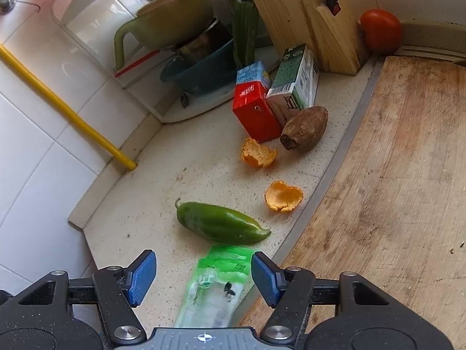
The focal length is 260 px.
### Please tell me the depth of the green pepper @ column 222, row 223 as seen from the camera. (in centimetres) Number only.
26.3

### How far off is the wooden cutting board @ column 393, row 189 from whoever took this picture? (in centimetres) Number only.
17.2

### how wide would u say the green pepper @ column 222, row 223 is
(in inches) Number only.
1.6

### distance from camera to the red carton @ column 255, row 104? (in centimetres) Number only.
28.8

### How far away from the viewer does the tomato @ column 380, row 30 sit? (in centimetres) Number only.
23.4

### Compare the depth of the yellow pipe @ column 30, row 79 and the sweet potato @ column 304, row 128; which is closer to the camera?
sweet potato

